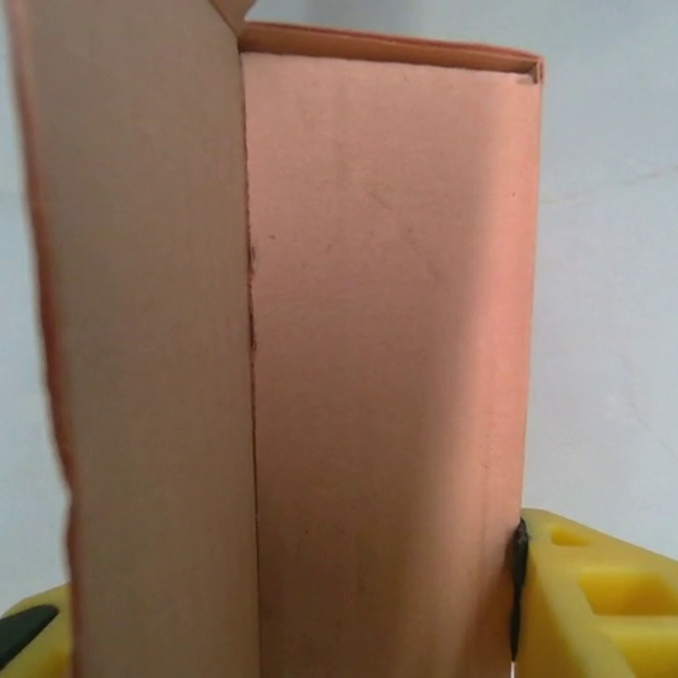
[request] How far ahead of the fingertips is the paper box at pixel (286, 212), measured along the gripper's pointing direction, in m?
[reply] 0.006
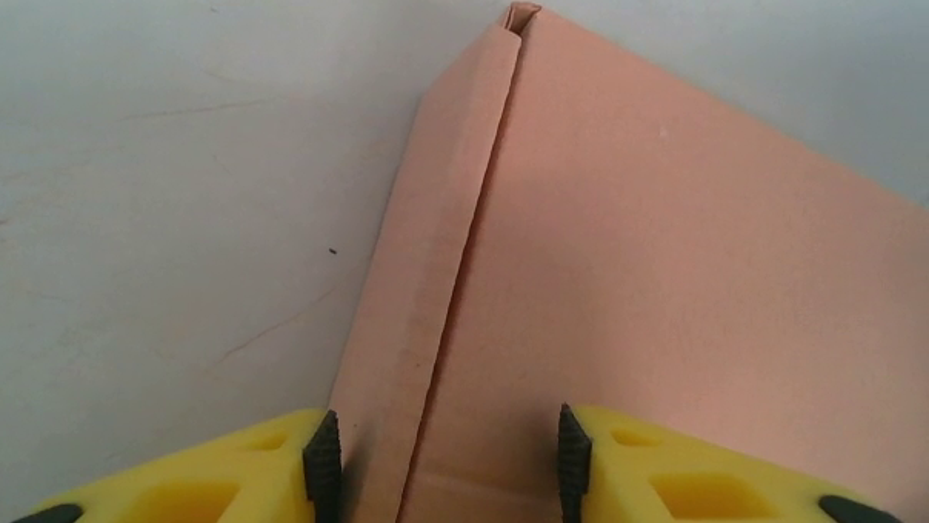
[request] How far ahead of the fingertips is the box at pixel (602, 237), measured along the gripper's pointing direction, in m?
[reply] 0.031
